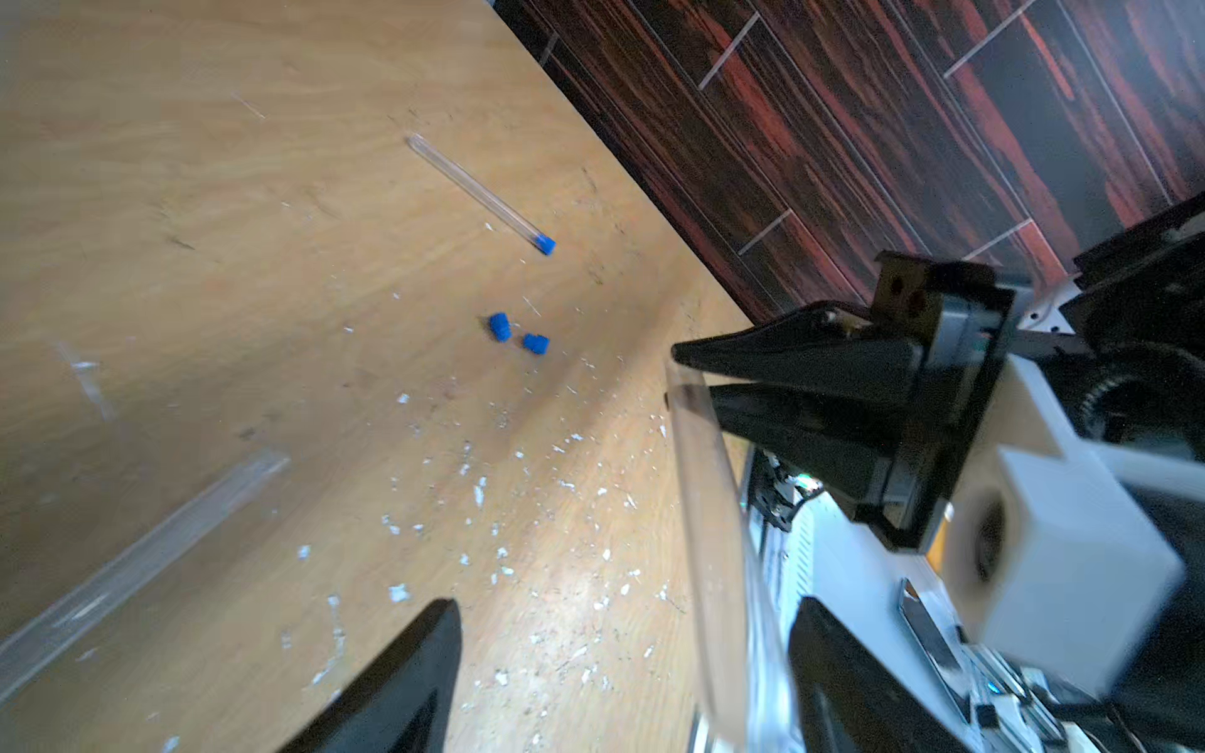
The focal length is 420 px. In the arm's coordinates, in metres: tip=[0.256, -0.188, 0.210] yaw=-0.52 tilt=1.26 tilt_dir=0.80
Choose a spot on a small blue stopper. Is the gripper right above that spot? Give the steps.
Small blue stopper: pixel (499, 325)
Where the gripper would land: (382, 700)
Offset right in the picture: about 0.006 m
Offset up in the picture: about 0.249 m
Picture right, in the arm's axes = (cos(yaw), sin(yaw)) = (cos(-0.52), sin(-0.52)) = (0.868, -0.497)
Picture up, in the arm's axes = (-sin(yaw), cos(yaw)) = (0.497, 0.868)
Move = offset right * picture right + offset up * picture up = 0.006 * (0.868, -0.497) + 0.249 * (0.497, 0.868) = (0.129, 0.213) m
Target = tip + move = (0.256, -0.188) + (0.129, 0.213) = (0.385, 0.025) m
Distance to move = sqrt(0.129^2 + 0.213^2) = 0.249 m
Lined up (within 0.02 m)? 0.249 >= 0.02, so no
